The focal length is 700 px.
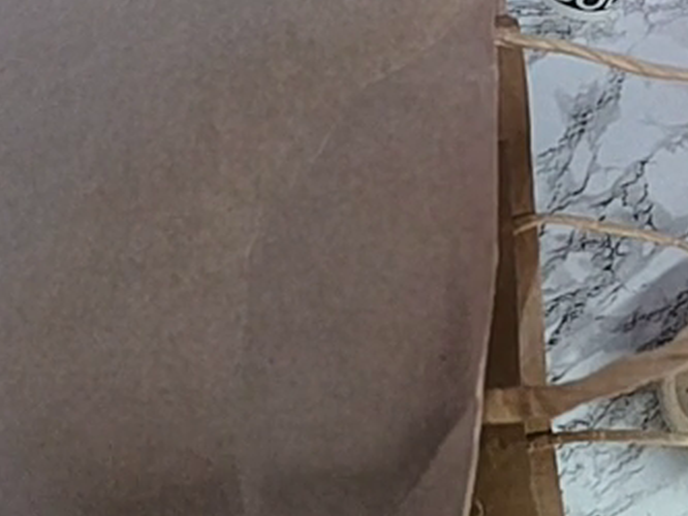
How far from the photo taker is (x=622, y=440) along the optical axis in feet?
1.010

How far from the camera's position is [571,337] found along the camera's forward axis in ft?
1.111

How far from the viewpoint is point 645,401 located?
32.4 cm

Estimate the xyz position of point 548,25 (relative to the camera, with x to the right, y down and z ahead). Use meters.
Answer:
(0.131, -0.151, 0.421)

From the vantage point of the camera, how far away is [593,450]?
1.034 feet

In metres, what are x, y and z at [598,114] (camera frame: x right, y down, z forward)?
(0.152, -0.086, 0.394)

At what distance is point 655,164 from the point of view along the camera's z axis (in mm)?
382

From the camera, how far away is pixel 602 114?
0.394m

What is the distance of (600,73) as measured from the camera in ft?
1.338

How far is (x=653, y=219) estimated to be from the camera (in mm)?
367

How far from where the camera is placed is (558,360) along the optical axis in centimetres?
33.4
